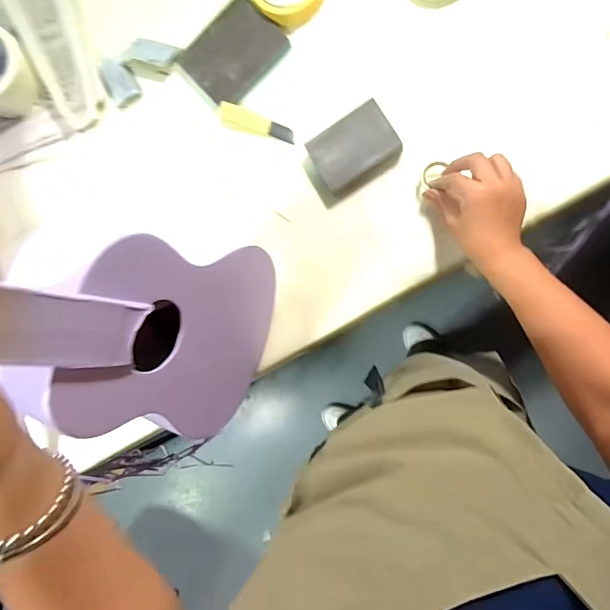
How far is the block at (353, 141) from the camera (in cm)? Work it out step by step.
Opposite edges: (316, 175), (390, 123)
Actual size ≈ 10.7 cm
Size in the image = sqrt((390 - 316)^2 + (175 - 123)^2) = 90 px
Focal length ≈ 420 px
Depth = focal length * actual size / size in the image = 420 * 10.7 / 90 = 49.9 cm
